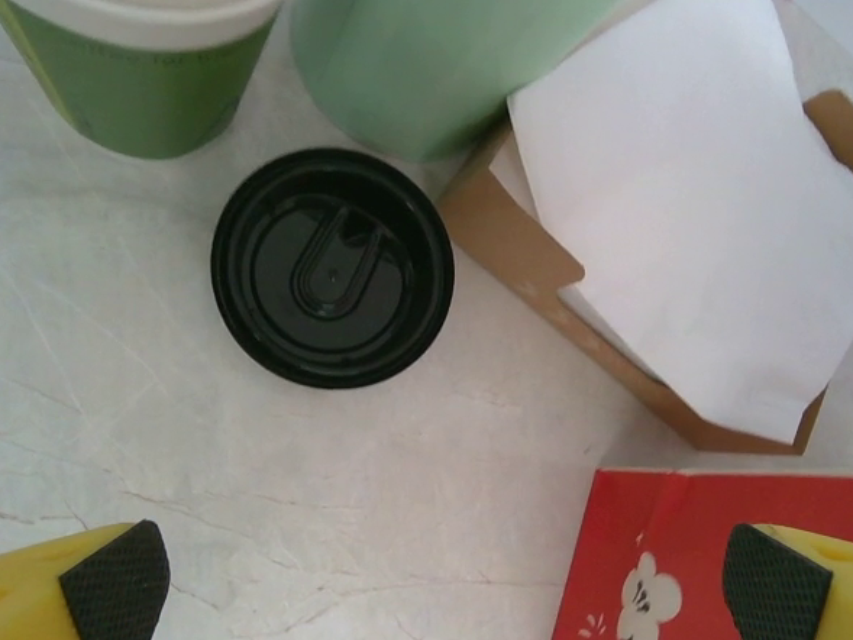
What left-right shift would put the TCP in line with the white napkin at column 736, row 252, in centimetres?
14.9 cm to the right or so.
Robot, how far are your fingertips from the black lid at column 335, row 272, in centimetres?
About 15.4 cm.
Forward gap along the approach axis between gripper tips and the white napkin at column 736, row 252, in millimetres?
About 207 mm, forward only.
